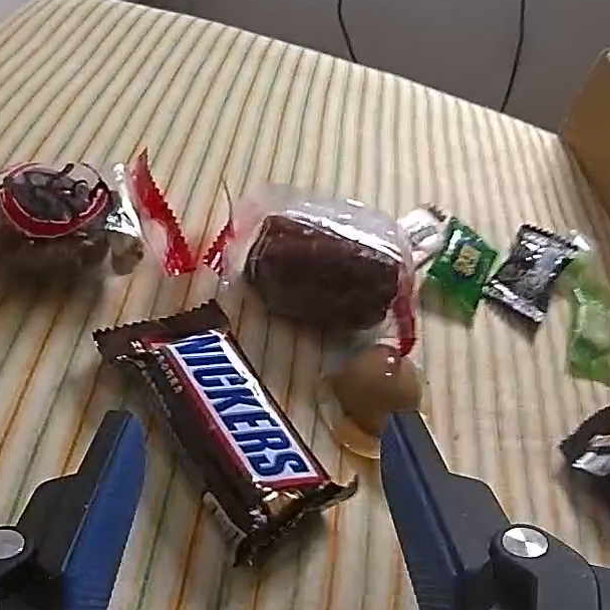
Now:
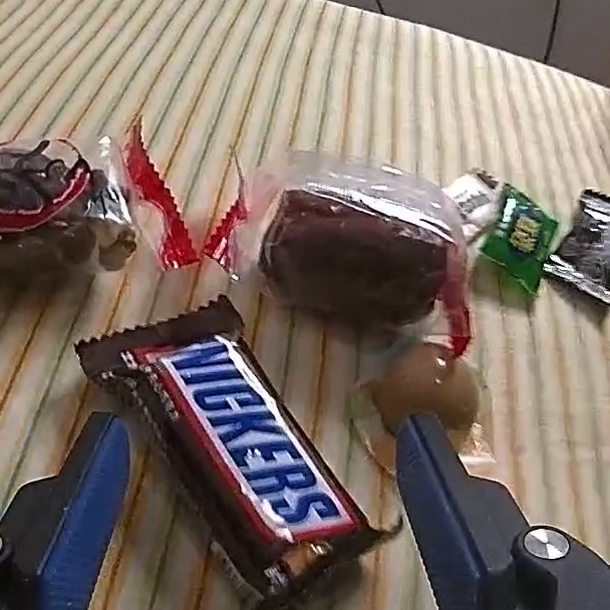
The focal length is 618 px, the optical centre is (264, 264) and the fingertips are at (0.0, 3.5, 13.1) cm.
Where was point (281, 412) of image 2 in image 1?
[262, 391]
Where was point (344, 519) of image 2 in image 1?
[312, 473]
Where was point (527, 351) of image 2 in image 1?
[465, 358]
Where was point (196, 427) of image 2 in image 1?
[195, 398]
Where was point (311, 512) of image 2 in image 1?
[286, 466]
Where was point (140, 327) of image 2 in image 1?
[145, 321]
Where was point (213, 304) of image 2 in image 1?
[204, 306]
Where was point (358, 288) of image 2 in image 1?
[326, 298]
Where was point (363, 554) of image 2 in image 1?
[327, 505]
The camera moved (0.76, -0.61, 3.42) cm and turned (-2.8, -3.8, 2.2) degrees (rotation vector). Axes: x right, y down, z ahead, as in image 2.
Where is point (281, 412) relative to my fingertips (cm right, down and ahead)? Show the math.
Match in image 1: (262, 391)
Lens distortion: small
Without the rotation = (262, 391) rotated by (2.8, 3.8, -2.2) degrees = (307, 359)
Shift in y = 359 - 412 = -53 px
Pixels from centre = 359 - 264 = 95 px
Depth = (focal length * move down - pixels from centre * move ahead) / shift = (618 * (-0.61) - 95 * 3.42) / (-53) = (-376.98 - 324.9) / (-53) = -701.88 / (-53) = 13.2 cm
Right of the camera = (x - centre x) * depth / focal length = (281 - 264) * 13.2 / 618 = 0.4 cm
Down from the camera = (y - centre y) * depth / focal length = (412 - 264) * 13.2 / 618 = 3.2 cm
Offset = (right, down, depth) - fingertips = (0.4, 3.2, 13.2) - (0.0, 3.5, 13.1) = (0.4, -0.3, 0.1) cm
Between the fingers? yes
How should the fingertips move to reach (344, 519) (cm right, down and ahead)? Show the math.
Match in image 1: (312, 473)
Lens distortion: too large to triangulate
Depth ≈ 11.3 cm
Right of the camera ≈ 1.6 cm
Down from the camera ≈ 5.0 cm
Offset = (right, down, depth) - fingertips = (1.6, 5.0, 11.3) - (0.0, 3.5, 13.1) = (1.6, 1.5, -1.8) cm
Between the fingers? yes
